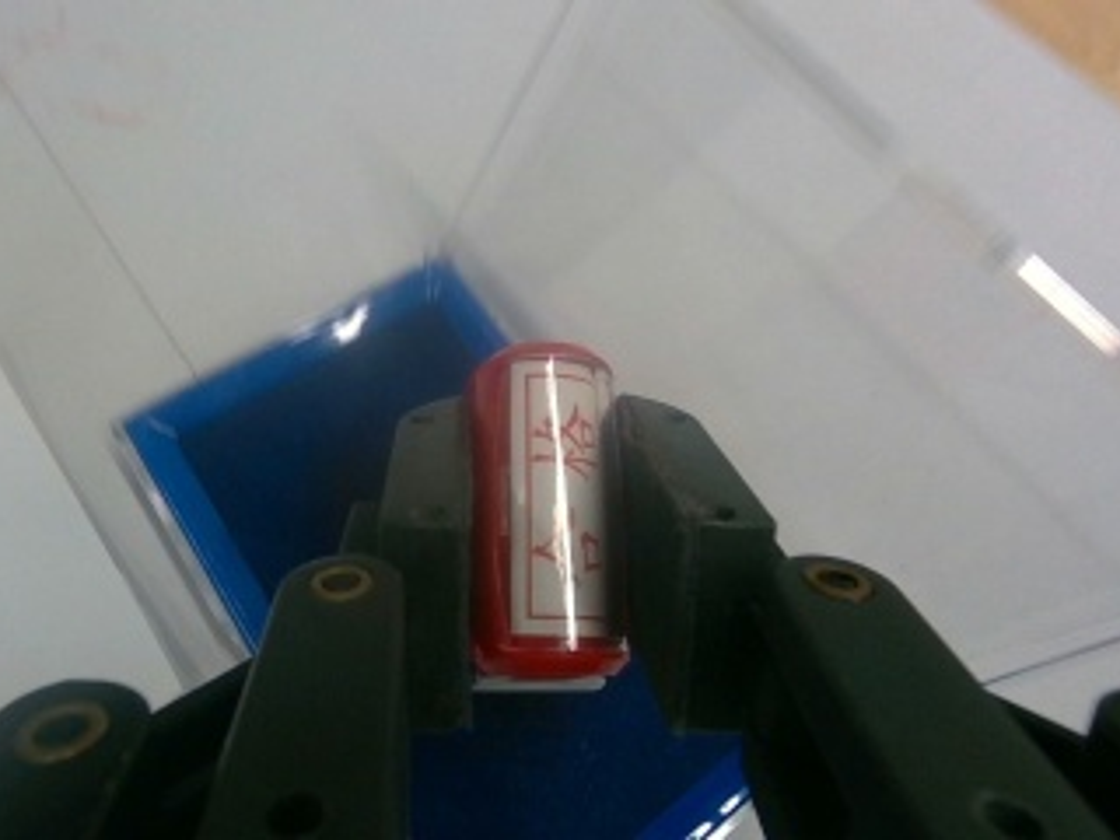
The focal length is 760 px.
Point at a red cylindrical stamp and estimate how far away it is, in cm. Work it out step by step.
Position in the image: (540, 393)
Endpoints: (540, 344), (550, 676)
Size in pixels = √((550 - 540)² + (676 - 344)²) = 332 px
Real size ≈ 4.0 cm
Depth = focal length · real size / size in pixels = 760 · 4.0 / 332 = 9.2 cm
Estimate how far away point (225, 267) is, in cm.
19.7
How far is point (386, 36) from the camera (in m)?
0.237
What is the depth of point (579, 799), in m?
0.140
